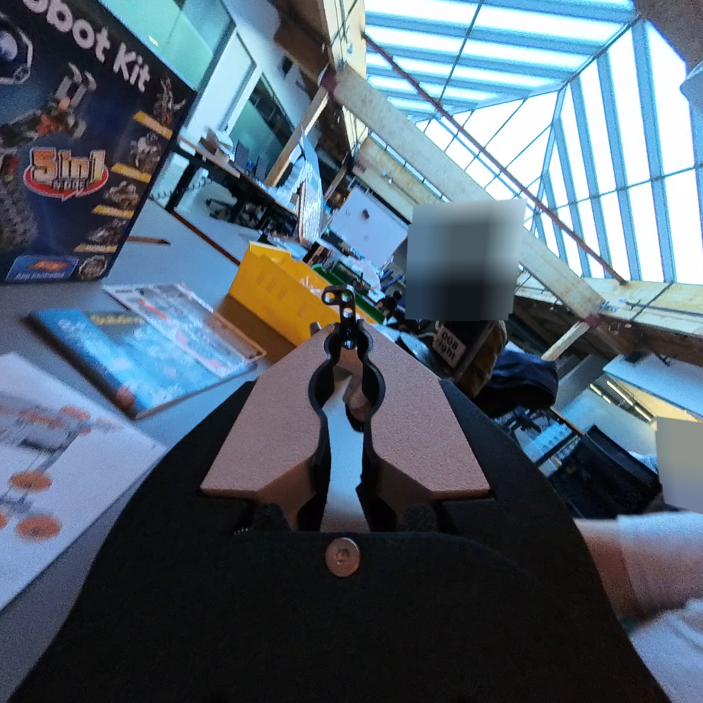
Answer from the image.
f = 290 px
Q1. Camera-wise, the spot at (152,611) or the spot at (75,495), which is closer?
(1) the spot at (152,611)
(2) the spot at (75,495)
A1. (1)

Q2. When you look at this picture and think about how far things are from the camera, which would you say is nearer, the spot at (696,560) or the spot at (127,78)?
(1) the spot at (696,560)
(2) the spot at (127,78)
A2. (2)

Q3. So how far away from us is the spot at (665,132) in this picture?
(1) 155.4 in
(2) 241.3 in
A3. (1)

